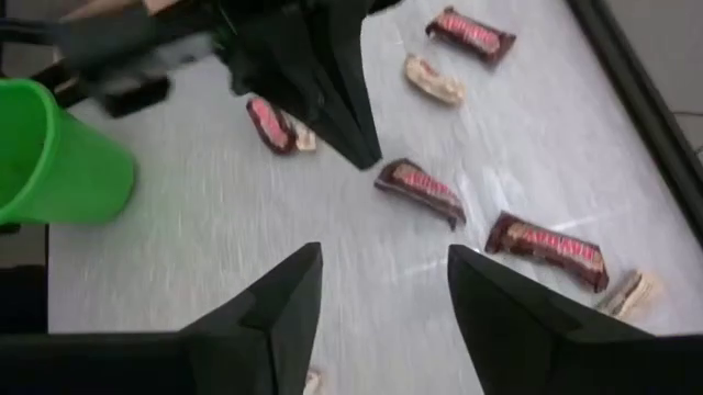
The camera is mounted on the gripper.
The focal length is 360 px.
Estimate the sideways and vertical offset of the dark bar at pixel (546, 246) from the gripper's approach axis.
Right: 6.1 in / down: 3.5 in.
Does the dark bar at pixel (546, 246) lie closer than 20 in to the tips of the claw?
Yes.
